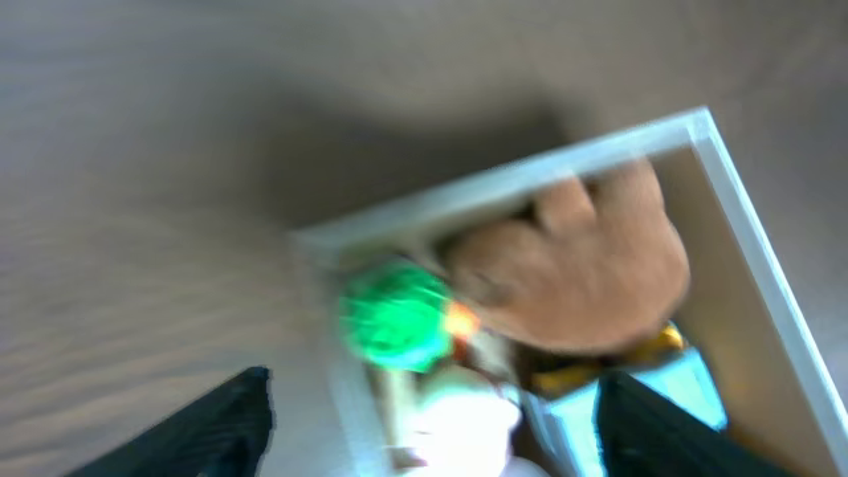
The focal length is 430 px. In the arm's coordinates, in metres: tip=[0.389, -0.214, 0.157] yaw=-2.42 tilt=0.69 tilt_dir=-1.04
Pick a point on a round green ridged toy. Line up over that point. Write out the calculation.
Round green ridged toy: at (395, 300)
Where the gripper would land: (389, 364)
Error right in the image ≈ 0.002 m
Error up in the image ≈ 0.029 m
Image right, in the arm's axes = (cos(yaw), sin(yaw)) = (cos(-2.42), sin(-2.42)) = (-0.751, -0.661)
Image up, in the arm's axes = (-sin(yaw), cos(yaw)) = (0.661, -0.751)
Move = error right × image right + error up × image up = 0.002 × (-0.751, -0.661) + 0.029 × (0.661, -0.751) = (0.018, -0.023) m
New position = tip + move = (0.389, -0.214) + (0.018, -0.023) = (0.407, -0.237) m
Distance to move = √(0.018² + (-0.023)²) = 0.029 m
Lined up already (within 0.02 m)? 0.029 ≥ 0.02, so no
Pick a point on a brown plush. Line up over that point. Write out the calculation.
Brown plush: at (570, 277)
Where the gripper would land: (389, 364)
Error right in the image ≈ 0.082 m
Error up in the image ≈ 0.040 m
Image right, in the arm's axes = (cos(yaw), sin(yaw)) = (cos(-2.42), sin(-2.42)) = (-0.751, -0.661)
Image up, in the arm's axes = (-sin(yaw), cos(yaw)) = (0.661, -0.751)
Move = error right × image right + error up × image up = 0.082 × (-0.751, -0.661) + 0.040 × (0.661, -0.751) = (-0.035, -0.084) m
New position = tip + move = (0.389, -0.214) + (-0.035, -0.084) = (0.354, -0.298) m
Distance to move = √((-0.035)² + (-0.084)²) = 0.091 m
Lined up already (within 0.02 m)? 0.091 ≥ 0.02, so no
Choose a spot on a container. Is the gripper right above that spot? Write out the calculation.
Container: at (740, 319)
Where the gripper would land: (389, 364)
Error right in the image ≈ 0.172 m
Error up in the image ≈ 0.021 m
Image right, in the arm's axes = (cos(yaw), sin(yaw)) = (cos(-2.42), sin(-2.42)) = (-0.751, -0.661)
Image up, in the arm's axes = (-sin(yaw), cos(yaw)) = (0.661, -0.751)
Move = error right × image right + error up × image up = 0.172 × (-0.751, -0.661) + 0.021 × (0.661, -0.751) = (-0.115, -0.129) m
New position = tip + move = (0.389, -0.214) + (-0.115, -0.129) = (0.274, -0.343) m
Distance to move = √((-0.115)² + (-0.129)²) = 0.173 m
Lined up (within 0.02 m)? 0.173 ≥ 0.02, so no
